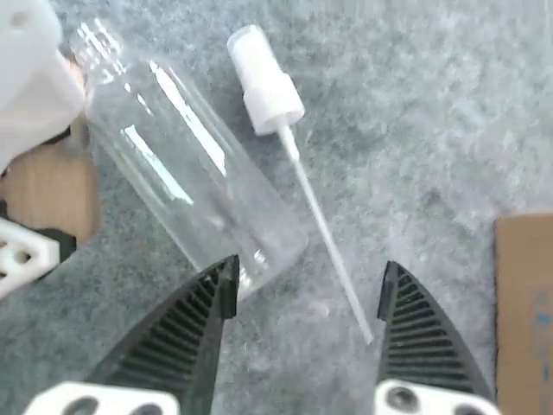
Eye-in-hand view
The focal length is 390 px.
At what distance from the camera does the spot at [54, 204] appear, in centimeters?
About 16.1 centimetres
Please give distance of the grey carpet at pixel [431, 103] from the spot at [52, 297]. In centimeters, please.
About 20.1 centimetres
From where this photo was taken, how far away is the grey carpet at pixel [431, 103], in centimeters?
About 21.0 centimetres
